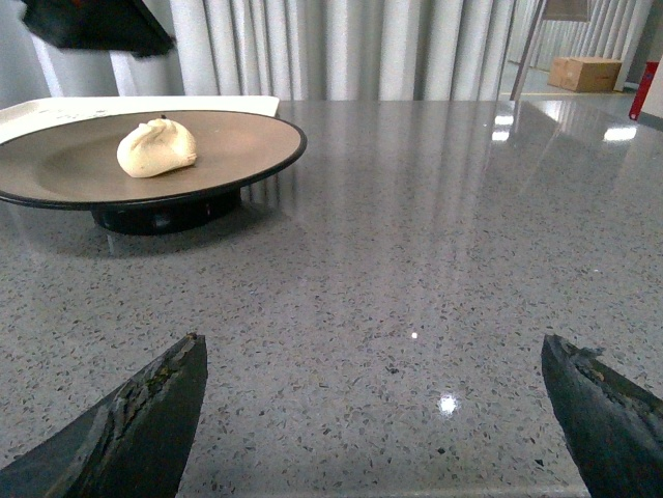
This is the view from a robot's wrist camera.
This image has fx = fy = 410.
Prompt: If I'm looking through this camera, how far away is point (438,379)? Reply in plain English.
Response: It's roughly 17.6 cm from the lens.

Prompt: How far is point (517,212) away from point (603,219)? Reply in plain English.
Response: About 6.3 cm.

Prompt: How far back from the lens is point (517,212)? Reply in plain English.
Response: Somewhere near 32.5 cm.

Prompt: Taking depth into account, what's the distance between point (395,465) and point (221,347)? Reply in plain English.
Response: Roughly 9.4 cm.

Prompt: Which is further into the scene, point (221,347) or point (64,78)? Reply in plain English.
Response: Point (64,78) is the more distant one.

